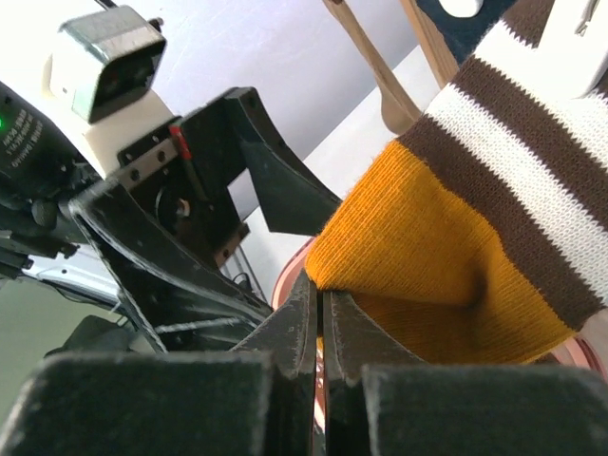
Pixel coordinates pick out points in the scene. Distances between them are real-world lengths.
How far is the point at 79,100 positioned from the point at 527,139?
0.611 feet

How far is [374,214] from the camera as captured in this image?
0.114m

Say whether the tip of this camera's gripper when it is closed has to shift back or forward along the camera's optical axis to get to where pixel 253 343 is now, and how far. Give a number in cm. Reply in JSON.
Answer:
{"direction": "back", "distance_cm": 6.6}

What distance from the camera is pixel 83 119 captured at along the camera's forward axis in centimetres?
19.7

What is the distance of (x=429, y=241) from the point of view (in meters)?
0.121

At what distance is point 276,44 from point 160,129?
600mm

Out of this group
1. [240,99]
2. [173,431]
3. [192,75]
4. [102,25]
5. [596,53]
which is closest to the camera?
[173,431]

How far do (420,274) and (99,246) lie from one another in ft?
0.455

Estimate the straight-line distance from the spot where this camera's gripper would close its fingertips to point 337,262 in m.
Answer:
0.034

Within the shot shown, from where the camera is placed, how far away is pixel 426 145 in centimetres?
12.1

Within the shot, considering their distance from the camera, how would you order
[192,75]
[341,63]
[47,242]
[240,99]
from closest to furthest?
[240,99] < [47,242] < [192,75] < [341,63]

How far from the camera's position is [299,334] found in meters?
0.086

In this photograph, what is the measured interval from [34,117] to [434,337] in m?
0.234

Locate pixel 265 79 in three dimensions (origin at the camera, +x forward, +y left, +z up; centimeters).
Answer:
(78.2, 7.2, 28.3)

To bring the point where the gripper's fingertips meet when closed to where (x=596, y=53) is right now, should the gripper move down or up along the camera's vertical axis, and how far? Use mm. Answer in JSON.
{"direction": "up", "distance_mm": 60}

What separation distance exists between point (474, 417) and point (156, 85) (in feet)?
2.580

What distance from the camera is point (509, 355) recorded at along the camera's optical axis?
129mm

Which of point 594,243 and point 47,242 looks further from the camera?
point 47,242

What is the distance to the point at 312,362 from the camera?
7.3 centimetres

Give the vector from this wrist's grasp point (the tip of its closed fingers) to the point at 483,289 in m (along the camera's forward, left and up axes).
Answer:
(-0.017, -0.053, -0.003)

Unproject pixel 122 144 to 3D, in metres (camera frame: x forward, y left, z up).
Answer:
(0.210, 0.091, 0.042)

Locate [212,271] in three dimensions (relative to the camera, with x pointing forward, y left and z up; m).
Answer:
(0.193, 0.042, -0.020)

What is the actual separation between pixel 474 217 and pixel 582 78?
0.153ft

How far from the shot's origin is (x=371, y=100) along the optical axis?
0.793 meters

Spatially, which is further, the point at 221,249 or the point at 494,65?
the point at 221,249

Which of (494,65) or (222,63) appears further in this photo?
(222,63)

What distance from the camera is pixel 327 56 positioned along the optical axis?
79.9cm
